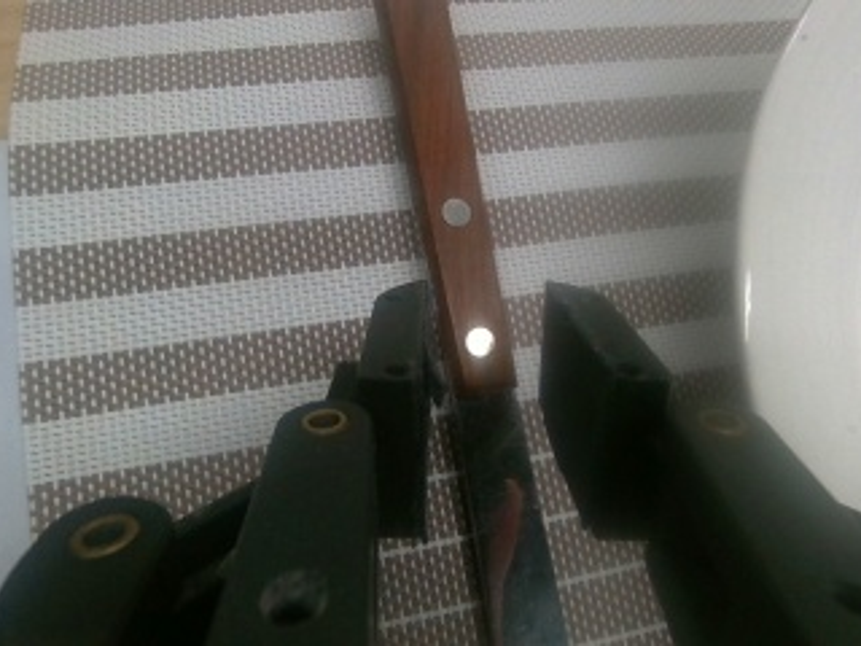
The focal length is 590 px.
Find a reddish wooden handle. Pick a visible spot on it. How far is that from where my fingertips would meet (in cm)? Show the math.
Where the fingertips would meet: at (480, 333), depth ≈ 11.2 cm
Reddish wooden handle: at (453, 281), depth ≈ 10.7 cm
Forward = object depth - fingertip depth = 10.7 - 11.2 = -0.5 cm
Right of the fingertips ≈ -0.5 cm
Down from the fingertips ≈ -1.0 cm
Distance = √(forward² + right² + down²) = √((-0.5)² + (-0.5)² + (-1.0)²) = 1.2 cm
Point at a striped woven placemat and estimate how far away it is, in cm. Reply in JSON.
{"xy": [216, 224], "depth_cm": 12.3}
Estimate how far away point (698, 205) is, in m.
0.140
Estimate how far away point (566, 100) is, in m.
0.142
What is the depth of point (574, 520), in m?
0.121
